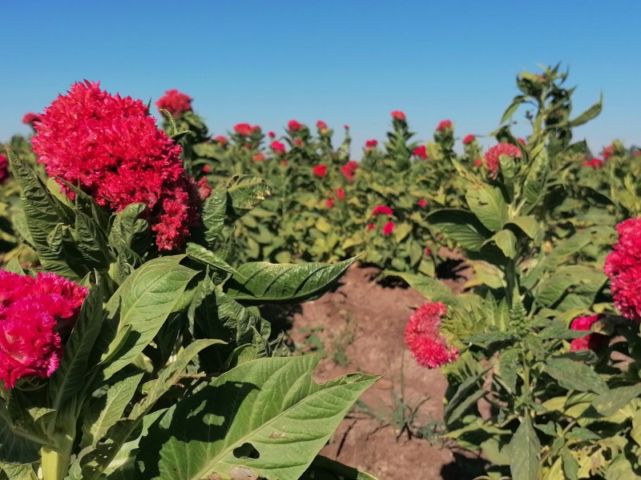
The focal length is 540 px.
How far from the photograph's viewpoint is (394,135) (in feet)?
29.9

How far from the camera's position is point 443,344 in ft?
7.78

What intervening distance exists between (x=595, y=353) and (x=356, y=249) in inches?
231

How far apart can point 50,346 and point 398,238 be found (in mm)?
6409

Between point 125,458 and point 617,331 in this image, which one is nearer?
point 125,458

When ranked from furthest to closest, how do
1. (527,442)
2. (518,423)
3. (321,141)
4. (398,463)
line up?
1. (321,141)
2. (398,463)
3. (518,423)
4. (527,442)

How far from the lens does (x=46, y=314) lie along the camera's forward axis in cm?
94

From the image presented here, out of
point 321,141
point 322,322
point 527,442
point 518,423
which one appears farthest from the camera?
point 321,141

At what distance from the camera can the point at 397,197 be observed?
7777 mm

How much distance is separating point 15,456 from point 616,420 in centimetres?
227

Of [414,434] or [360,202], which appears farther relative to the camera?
[360,202]

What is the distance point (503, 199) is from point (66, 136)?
204cm

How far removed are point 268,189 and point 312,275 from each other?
0.34 meters

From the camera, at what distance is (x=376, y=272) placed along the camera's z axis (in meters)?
7.48

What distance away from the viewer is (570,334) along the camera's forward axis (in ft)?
6.80

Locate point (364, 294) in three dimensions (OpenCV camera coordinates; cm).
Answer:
(58, 70, 699)

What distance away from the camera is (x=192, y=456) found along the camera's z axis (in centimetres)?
117

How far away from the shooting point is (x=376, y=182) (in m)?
8.82

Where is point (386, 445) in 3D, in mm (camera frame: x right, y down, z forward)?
(458, 1423, 3723)

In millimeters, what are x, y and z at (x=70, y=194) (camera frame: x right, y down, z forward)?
(-590, -107, 1267)

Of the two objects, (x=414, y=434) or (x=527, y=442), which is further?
(x=414, y=434)

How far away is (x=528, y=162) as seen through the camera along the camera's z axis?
2594mm

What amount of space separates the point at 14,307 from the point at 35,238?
38cm
